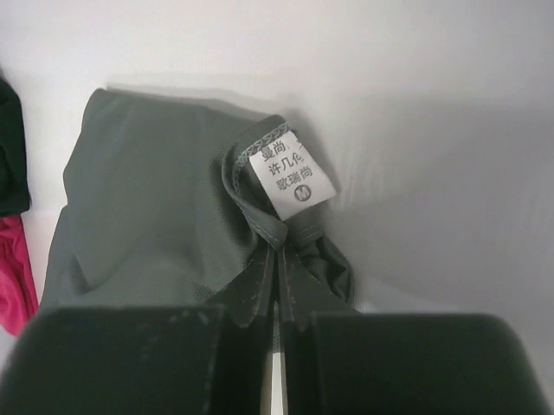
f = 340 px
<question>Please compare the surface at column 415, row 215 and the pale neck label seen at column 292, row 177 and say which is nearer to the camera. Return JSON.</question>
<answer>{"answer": "surface at column 415, row 215"}</answer>
